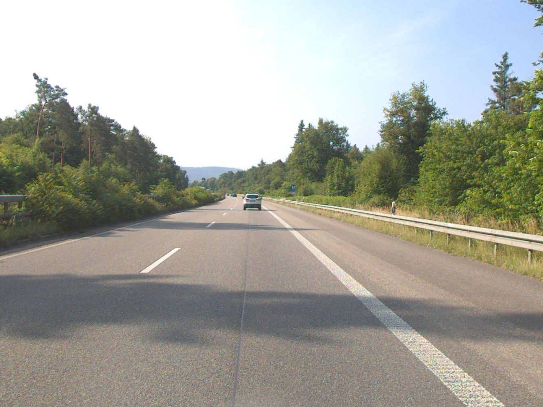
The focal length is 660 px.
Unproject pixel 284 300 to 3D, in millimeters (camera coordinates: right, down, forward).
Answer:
(186, 1338, 9511)

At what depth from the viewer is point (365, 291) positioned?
414 inches

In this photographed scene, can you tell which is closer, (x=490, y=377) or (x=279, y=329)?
(x=490, y=377)

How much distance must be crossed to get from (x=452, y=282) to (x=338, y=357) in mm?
5880

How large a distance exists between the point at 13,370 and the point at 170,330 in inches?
77.9

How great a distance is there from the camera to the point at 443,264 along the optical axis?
14659 mm

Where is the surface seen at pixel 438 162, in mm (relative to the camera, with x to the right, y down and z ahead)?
(7346, -1722, 28890)

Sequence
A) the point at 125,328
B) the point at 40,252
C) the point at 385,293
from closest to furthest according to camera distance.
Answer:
the point at 125,328 → the point at 385,293 → the point at 40,252

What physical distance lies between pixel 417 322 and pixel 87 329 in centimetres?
388

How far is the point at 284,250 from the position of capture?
1765 cm

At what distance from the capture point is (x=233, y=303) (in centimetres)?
921

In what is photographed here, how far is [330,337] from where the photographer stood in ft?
23.3

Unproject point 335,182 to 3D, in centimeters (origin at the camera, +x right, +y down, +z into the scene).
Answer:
(731, -233, 7553)

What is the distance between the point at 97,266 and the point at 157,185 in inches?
1714

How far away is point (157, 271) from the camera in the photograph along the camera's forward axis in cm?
1258

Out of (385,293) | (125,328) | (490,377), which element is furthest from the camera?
(385,293)

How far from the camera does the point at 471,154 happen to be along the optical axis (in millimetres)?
27827

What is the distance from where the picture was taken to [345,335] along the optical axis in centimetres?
719

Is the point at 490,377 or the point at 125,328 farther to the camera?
the point at 125,328

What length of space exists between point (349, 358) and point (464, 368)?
1.02 m

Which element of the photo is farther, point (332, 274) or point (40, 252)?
point (40, 252)

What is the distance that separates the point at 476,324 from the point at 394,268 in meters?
5.98

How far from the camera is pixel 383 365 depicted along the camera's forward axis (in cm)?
590
